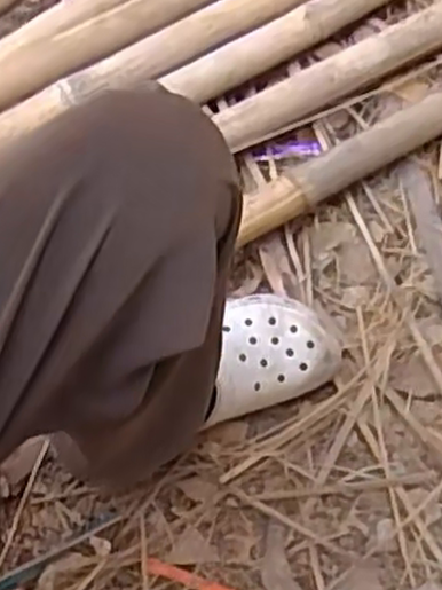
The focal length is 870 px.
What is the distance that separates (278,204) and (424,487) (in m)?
0.310

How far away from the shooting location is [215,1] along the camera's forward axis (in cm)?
88.2

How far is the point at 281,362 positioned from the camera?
81.4cm

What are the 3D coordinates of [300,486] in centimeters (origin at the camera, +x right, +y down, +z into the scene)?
(7.5, 18.1, 83.5)

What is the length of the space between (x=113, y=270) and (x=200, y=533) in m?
0.425

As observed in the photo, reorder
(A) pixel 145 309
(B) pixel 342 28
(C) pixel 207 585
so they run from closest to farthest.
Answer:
1. (A) pixel 145 309
2. (C) pixel 207 585
3. (B) pixel 342 28

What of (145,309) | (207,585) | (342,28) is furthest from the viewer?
(342,28)

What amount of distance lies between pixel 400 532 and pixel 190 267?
483mm

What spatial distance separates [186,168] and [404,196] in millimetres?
501

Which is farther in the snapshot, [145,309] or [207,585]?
[207,585]

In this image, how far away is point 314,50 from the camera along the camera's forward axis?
906 mm

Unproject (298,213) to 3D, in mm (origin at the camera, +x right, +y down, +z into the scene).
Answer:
(76, -80, 861)

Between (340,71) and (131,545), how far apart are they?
503mm

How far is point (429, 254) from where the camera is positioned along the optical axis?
0.897 meters

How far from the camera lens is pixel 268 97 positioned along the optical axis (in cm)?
87.6

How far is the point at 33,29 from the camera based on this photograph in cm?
86.0

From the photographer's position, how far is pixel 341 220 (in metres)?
0.903

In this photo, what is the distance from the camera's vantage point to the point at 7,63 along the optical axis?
0.847m

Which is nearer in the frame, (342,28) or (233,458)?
(233,458)

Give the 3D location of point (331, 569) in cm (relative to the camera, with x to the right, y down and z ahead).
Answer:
(10.1, 25.3, 81.2)

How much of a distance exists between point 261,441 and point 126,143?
1.489ft

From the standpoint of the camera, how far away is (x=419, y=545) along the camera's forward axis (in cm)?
84.3
